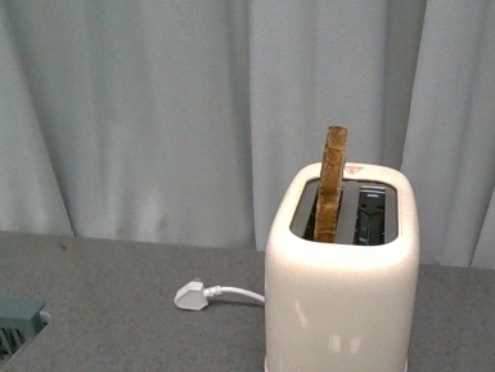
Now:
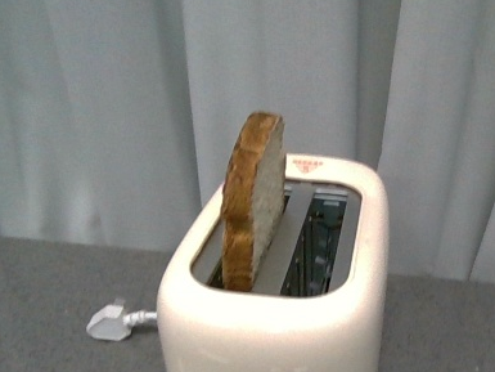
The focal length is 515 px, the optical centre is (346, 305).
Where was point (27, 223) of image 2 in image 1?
[106, 226]
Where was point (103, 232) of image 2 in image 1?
[169, 233]
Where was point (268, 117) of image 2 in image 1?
[341, 129]
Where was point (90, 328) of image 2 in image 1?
[177, 299]
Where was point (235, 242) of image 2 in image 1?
[325, 209]
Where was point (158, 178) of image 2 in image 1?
[220, 186]
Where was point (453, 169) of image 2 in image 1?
[457, 176]
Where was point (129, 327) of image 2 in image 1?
[207, 299]
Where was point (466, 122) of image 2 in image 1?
[466, 139]
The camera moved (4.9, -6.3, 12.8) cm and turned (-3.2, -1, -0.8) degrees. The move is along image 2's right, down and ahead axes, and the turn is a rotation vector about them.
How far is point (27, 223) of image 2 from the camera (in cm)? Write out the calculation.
In image 1: (106, 226)
Lens distortion: small
Corrected for the turn = (106, 226) rotated by (3.2, 1, 0.8) degrees = (116, 194)
Disparity in x = 116 − 27 = 89 px
Pixels from centre = 116 − 346 = -230 px
Depth = (focal length × move right − pixels from centre × move ahead) ÷ disparity = (515 × 4.9 − (-230) × 12.8) ÷ 89 = (2523.5 − (-2944)) ÷ 89 = 5467.5 ÷ 89 = 61.4 cm
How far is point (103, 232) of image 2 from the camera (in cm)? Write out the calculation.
In image 1: (169, 233)
Lens distortion: small
Corrected for the turn = (169, 233) rotated by (3.2, 1, 0.8) degrees = (179, 202)
Disparity in x = 179 − 103 = 76 px
Pixels from centre = 179 − 346 = -167 px
Depth = (focal length × move right − pixels from centre × move ahead) ÷ disparity = (515 × 4.9 − (-167) × 12.8) ÷ 76 = (2523.5 − (-2137.6)) ÷ 76 = 4661.1 ÷ 76 = 61.3 cm
